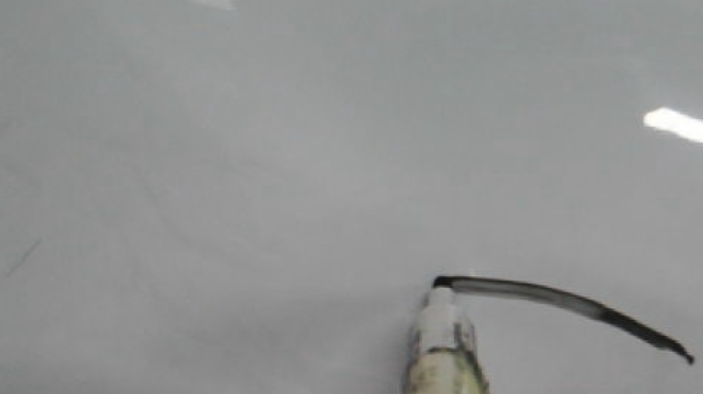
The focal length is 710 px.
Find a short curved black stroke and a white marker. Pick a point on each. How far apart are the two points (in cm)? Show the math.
Short curved black stroke: at (564, 300), depth ≈ 17.7 cm
White marker: at (449, 377), depth ≈ 13.0 cm
Difference across the image ≈ 3.1 cm
Depth difference = 17.7 - 13.0 = 4.7 cm
Total distance = sqrt(difference across the image^2 + depth difference^2) = sqrt(3.1^2 + 4.7^2) = 5.6 cm
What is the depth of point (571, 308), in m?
0.18
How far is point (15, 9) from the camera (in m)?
0.18
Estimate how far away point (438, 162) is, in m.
0.17
